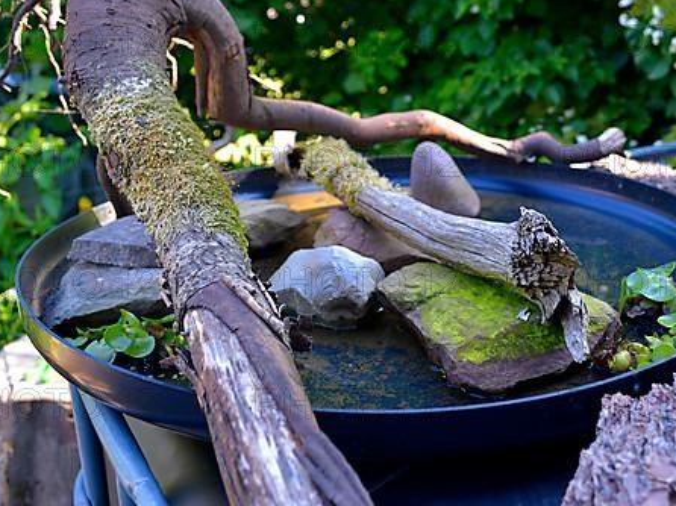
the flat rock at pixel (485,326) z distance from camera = 96cm
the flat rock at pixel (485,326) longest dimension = 18cm
